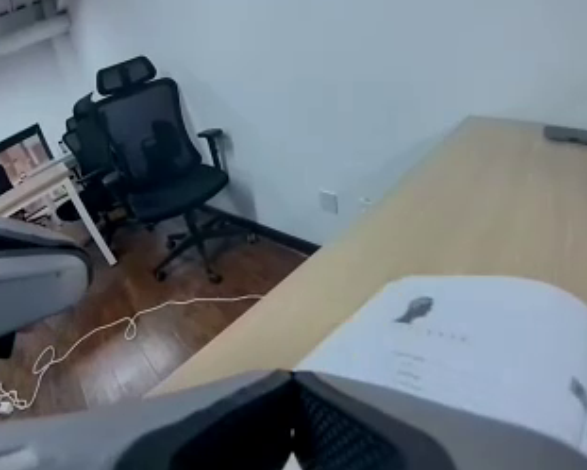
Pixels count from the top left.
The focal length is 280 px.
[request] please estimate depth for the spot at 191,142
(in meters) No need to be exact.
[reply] Somewhere near 1.65 meters.
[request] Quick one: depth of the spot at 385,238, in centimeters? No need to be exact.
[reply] 30 centimeters, roughly.
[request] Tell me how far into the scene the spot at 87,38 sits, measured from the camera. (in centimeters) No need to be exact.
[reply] 229 centimeters or so.
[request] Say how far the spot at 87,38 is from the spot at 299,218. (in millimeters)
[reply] That's roughly 3139 millimeters.
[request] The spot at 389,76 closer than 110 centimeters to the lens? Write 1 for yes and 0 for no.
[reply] 1
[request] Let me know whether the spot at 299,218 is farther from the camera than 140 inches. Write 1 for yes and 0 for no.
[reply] 0
